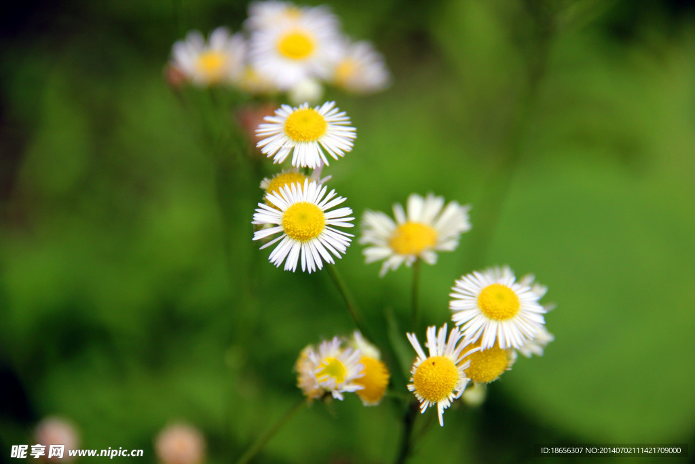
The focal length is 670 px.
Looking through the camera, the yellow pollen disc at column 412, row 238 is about 10.8 cm away.
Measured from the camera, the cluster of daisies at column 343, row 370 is 9.3 cm away.
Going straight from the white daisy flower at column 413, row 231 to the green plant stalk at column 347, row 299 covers 2.0 cm.
